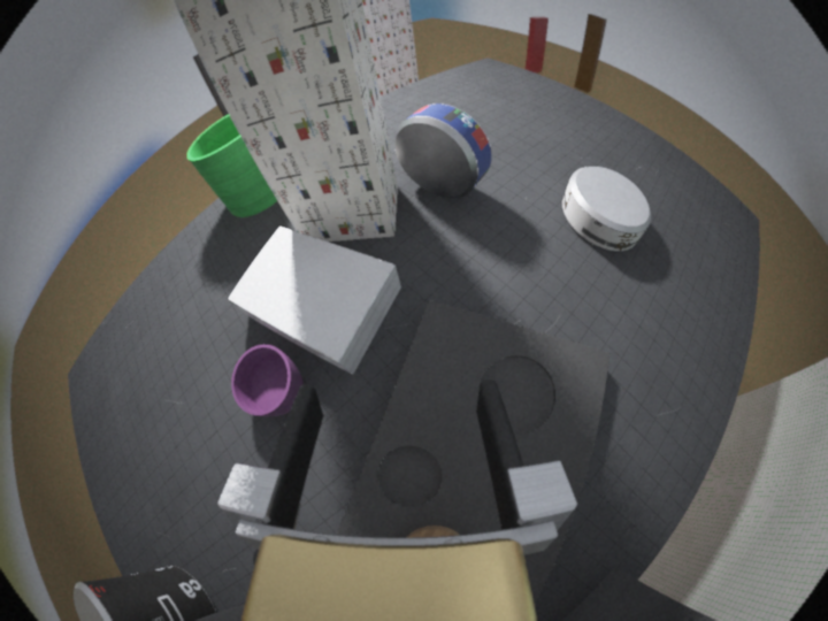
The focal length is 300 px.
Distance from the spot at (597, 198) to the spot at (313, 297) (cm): 24.4 cm
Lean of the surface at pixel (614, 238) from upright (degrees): 0 degrees
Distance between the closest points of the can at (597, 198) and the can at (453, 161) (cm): 7.4 cm
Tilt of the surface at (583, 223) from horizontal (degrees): 90 degrees
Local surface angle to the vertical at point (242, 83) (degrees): 0 degrees
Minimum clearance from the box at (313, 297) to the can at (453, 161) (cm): 9.8 cm
